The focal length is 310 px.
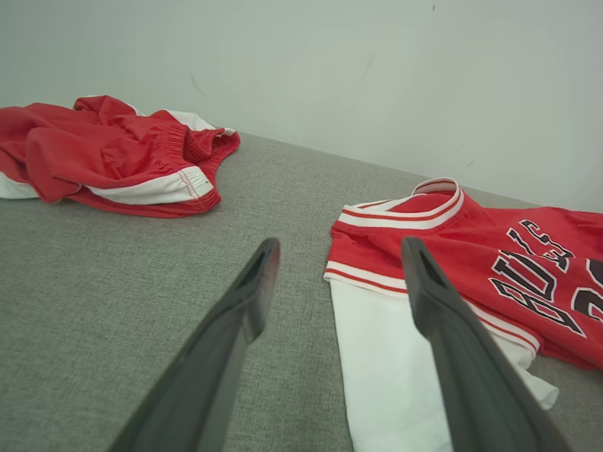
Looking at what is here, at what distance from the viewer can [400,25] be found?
0.495 metres

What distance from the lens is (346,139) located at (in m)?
0.594

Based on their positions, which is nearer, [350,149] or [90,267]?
[90,267]

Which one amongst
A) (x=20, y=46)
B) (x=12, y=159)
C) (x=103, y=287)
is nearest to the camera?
(x=103, y=287)

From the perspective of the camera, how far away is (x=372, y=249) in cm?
23.5

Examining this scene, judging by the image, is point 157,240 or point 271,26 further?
point 271,26

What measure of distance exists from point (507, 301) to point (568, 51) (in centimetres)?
55.5

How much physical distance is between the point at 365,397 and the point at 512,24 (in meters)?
0.622

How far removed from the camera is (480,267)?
0.712 ft

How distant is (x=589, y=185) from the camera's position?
1.849ft

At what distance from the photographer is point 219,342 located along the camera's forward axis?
7.0 centimetres

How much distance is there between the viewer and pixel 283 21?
1.702 feet

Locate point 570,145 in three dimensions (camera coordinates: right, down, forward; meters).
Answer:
(0.535, -0.164, 0.536)

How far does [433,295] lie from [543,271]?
0.732 feet

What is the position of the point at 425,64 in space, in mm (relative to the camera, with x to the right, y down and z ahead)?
(218, -288, 515)

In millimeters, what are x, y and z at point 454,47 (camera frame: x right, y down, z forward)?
(263, -311, 496)

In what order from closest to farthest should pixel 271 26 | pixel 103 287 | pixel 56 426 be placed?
pixel 56 426 < pixel 103 287 < pixel 271 26

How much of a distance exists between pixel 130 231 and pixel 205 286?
0.076 m

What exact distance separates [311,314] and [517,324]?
0.471 feet

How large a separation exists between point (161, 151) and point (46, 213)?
93 millimetres

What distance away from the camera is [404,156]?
1.951 ft

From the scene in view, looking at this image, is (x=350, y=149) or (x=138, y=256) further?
(x=350, y=149)

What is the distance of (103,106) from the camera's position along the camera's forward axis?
368mm
